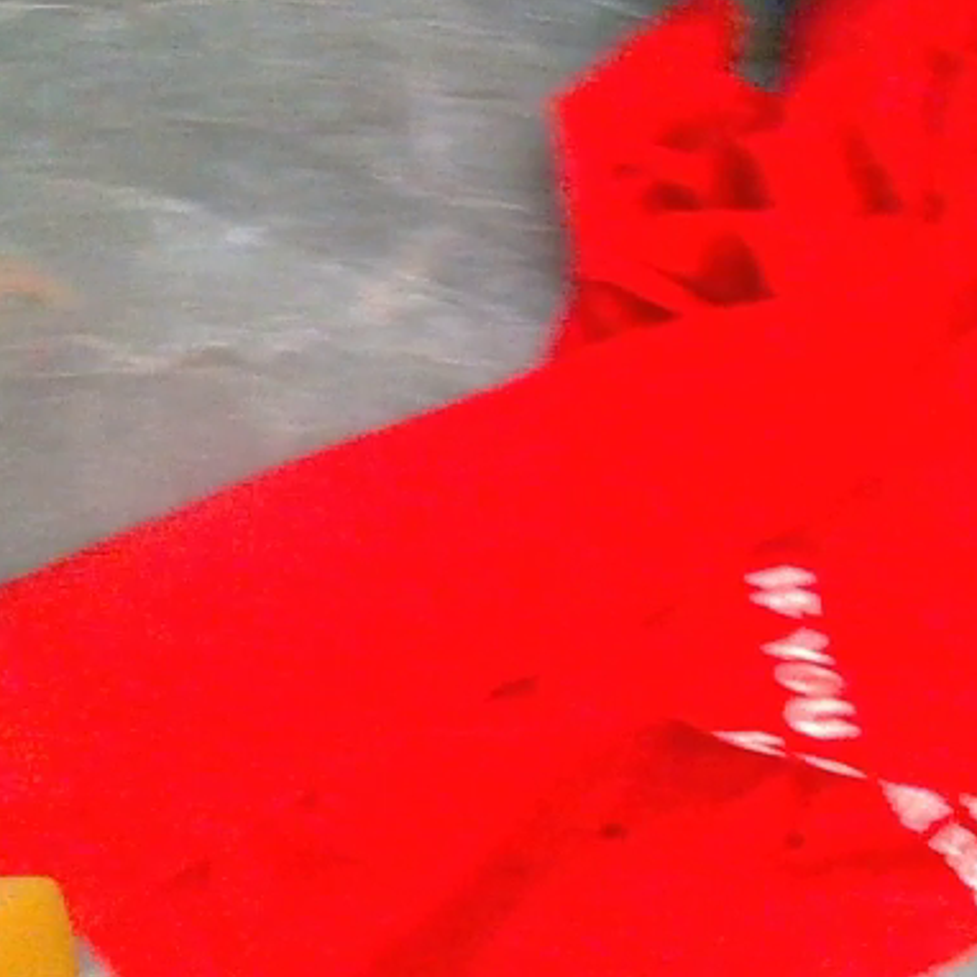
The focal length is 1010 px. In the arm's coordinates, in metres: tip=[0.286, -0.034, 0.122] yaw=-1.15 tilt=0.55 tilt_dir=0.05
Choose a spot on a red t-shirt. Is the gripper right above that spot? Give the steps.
Red t-shirt: at (512, 760)
Where the gripper would land: (456, 747)
Error right in the image ~ 0.011 m
Error up in the image ~ -0.004 m
Image right, in the arm's axes = (cos(yaw), sin(yaw)) = (cos(-1.15), sin(-1.15)) = (0.408, -0.913)
Image up, in the arm's axes = (-sin(yaw), cos(yaw)) = (0.913, 0.408)
Move = error right * image right + error up * image up = 0.011 * (0.408, -0.913) + (-0.004) * (0.913, 0.408) = (0.001, -0.012) m
New position = tip + move = (0.286, -0.034) + (0.001, -0.012) = (0.287, -0.046) m
Length of the move = sqrt(0.001**2 + (-0.012)**2) = 0.012 m
Lined up (within 0.02 m)? 0.012 < 0.02, so yes
